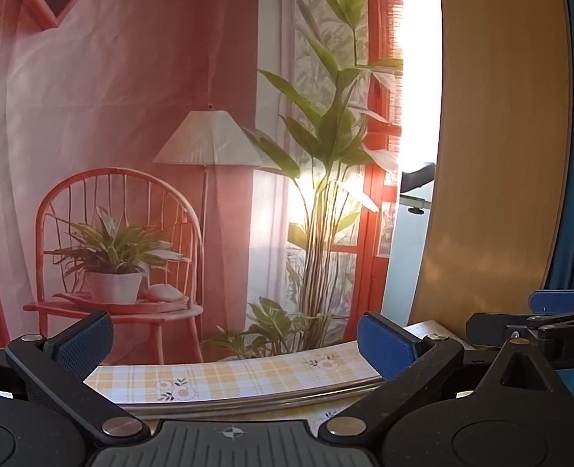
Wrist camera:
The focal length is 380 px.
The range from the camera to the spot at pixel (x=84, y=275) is 81.5 centimeters.
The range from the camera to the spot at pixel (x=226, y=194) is 85.4 centimeters.
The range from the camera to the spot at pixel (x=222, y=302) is 93.8 centimeters.
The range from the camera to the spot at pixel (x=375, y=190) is 94.7 centimeters.
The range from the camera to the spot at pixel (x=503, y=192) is 73.3 centimeters.
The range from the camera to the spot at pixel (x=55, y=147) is 71.3 centimeters.
